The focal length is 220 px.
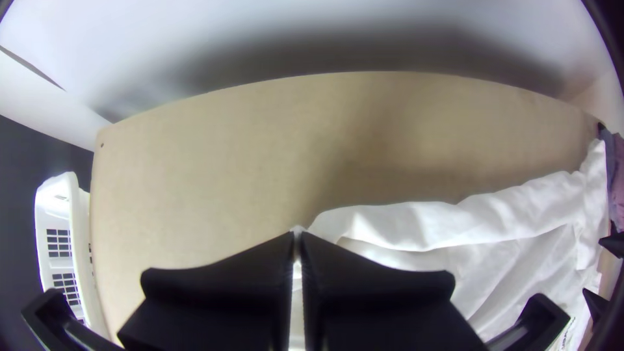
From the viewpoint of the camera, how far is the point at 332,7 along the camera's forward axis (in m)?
0.27

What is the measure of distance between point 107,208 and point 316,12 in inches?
16.19

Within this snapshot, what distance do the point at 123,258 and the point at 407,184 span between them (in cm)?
29.8

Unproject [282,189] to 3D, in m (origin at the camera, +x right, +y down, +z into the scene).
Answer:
(-0.011, 0.008, 0.173)

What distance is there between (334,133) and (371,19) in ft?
0.89

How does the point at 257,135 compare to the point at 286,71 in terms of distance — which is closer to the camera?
the point at 257,135

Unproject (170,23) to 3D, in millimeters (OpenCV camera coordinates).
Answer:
(-222, -276, 278)

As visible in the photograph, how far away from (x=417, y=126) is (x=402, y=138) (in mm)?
20

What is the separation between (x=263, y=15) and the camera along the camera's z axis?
29.3cm

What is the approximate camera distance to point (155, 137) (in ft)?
0.67

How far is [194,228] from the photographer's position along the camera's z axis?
17.9 centimetres

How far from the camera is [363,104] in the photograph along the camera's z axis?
0.18m

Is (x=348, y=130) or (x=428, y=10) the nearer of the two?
(x=348, y=130)

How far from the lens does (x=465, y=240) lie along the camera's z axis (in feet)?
0.46

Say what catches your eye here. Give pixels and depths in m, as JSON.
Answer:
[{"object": "white cloth", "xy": [403, 223], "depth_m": 0.151}]

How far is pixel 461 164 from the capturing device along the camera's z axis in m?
0.15

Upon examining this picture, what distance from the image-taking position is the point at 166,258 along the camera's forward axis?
0.18 meters

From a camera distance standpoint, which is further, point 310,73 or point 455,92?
point 310,73
